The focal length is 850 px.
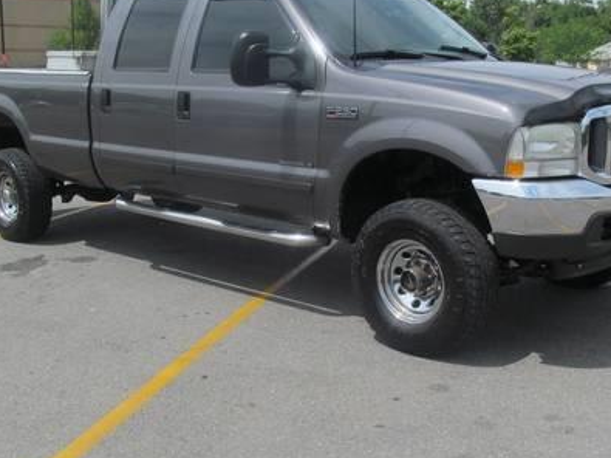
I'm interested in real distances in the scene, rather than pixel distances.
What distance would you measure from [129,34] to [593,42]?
255 feet

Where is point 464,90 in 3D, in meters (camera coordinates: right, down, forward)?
(0.83, -0.72, 4.35)

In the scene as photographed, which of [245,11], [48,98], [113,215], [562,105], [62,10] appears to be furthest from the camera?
[62,10]

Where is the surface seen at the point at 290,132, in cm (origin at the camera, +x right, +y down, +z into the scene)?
(-9, -58, 511)

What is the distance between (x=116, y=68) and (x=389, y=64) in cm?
233

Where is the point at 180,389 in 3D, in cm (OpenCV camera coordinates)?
(-63, 81, 429)

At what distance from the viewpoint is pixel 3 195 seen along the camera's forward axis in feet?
25.7

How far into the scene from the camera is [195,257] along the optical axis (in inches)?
277

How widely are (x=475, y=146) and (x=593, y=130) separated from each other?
0.61 metres

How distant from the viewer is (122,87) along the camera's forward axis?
624 cm

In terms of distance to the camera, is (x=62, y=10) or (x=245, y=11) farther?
(x=62, y=10)

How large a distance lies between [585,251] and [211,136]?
258cm

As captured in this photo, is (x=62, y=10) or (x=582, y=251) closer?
(x=582, y=251)

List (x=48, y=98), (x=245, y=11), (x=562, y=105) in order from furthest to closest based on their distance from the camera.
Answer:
(x=48, y=98) > (x=245, y=11) > (x=562, y=105)

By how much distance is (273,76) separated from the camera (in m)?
5.10

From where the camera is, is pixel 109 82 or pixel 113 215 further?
pixel 113 215

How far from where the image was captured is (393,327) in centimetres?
469

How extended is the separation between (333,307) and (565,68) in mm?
2136

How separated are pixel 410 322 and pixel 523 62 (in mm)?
1901

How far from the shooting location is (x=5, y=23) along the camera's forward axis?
58.1m

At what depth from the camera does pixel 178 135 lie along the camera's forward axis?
5.82 m

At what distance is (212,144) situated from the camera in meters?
5.59

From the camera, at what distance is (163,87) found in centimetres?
591
